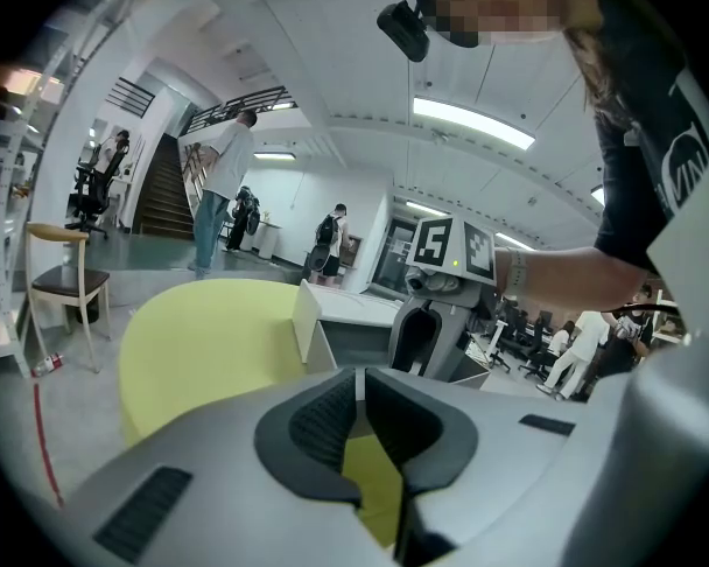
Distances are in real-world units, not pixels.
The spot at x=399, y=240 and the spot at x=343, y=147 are 2.82 m apart.
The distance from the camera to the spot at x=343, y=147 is 2.92 m.
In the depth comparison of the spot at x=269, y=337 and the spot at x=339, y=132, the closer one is the spot at x=269, y=337.
